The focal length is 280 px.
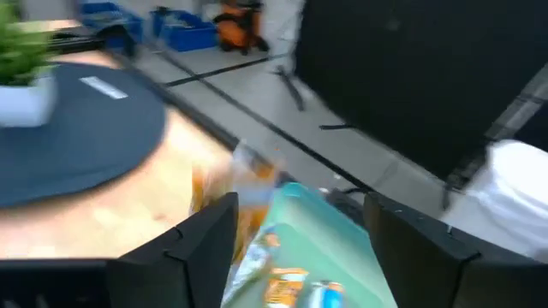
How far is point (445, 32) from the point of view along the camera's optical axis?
5.133ft

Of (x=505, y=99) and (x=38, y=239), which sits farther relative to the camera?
(x=505, y=99)

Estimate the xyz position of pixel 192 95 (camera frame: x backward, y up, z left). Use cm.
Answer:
(-210.4, 46.0, 63.2)

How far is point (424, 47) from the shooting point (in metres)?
1.669

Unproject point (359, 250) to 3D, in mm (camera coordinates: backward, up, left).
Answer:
(-341, -116, -103)

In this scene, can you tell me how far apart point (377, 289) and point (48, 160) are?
17.67 inches

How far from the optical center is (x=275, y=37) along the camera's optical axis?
3.479m

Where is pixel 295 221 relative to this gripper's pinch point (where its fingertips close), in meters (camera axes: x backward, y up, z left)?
(-0.263, -0.069, -0.017)

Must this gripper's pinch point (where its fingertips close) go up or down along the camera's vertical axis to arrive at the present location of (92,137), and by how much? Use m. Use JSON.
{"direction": "up", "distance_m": 0.046}

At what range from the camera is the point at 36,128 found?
40.1 centimetres

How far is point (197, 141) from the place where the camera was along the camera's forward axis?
0.457m

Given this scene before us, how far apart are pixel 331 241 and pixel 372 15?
187.9 cm

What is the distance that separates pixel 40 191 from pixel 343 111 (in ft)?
7.083

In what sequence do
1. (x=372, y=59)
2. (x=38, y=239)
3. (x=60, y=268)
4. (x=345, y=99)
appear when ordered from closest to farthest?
1. (x=60, y=268)
2. (x=38, y=239)
3. (x=372, y=59)
4. (x=345, y=99)

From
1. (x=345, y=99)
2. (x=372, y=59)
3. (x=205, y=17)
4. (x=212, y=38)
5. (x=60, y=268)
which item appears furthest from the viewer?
(x=205, y=17)

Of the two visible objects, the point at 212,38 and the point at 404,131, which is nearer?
the point at 404,131

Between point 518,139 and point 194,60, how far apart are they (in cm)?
244.5

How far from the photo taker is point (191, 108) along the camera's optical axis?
498 millimetres

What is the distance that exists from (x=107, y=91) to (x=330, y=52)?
194.6cm

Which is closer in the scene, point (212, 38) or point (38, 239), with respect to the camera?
point (38, 239)

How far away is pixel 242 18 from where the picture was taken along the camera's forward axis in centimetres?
268.6

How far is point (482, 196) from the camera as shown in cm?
109.5

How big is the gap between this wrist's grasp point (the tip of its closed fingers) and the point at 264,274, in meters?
0.236

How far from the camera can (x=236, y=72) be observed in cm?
253.6

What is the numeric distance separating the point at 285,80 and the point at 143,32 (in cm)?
148.6

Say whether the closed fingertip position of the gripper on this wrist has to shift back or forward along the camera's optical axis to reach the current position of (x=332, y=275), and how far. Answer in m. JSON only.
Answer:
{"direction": "forward", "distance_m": 0.222}

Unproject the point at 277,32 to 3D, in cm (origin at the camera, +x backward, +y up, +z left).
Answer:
(-364.6, 163.2, -3.0)
